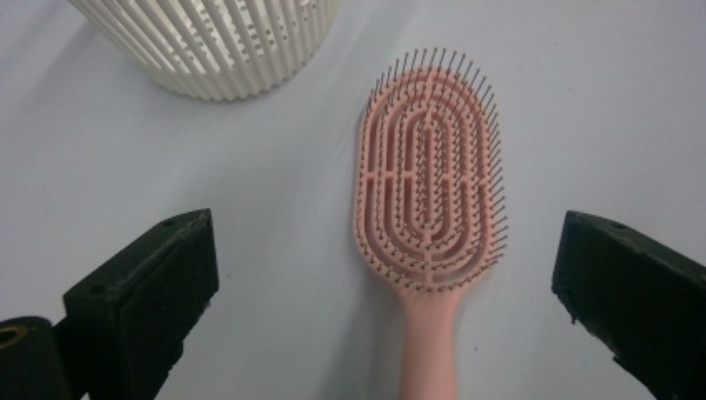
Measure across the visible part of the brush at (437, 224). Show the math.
Real size ~ 8.0 cm
Edges: (353, 224), (507, 224)
Apparent size = 507 - 353 = 154 px
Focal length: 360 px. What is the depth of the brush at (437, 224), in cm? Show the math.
Depth = focal length * real size / apparent size = 360 * 8.0 / 154 = 18.7 cm
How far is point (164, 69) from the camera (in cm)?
18.6
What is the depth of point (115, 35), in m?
0.169
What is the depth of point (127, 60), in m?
0.233
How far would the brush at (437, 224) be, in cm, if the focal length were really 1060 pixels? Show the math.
Depth = focal length * real size / apparent size = 1060 * 8.0 / 154 = 55.1 cm
